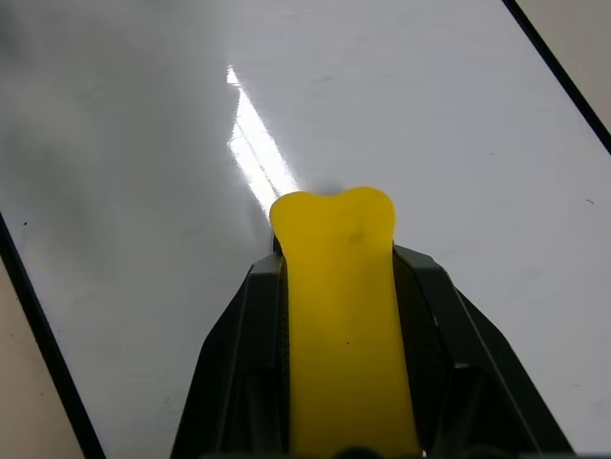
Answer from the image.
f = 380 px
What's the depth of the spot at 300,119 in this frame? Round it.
I'd estimate 13 centimeters.
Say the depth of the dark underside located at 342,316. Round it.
I'd say 8 centimeters.
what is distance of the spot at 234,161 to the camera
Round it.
Maybe 12 centimeters.
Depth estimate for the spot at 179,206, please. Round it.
11 centimeters, roughly.
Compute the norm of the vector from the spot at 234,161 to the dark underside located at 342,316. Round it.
approx 6 centimeters
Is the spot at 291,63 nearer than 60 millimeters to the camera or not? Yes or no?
no
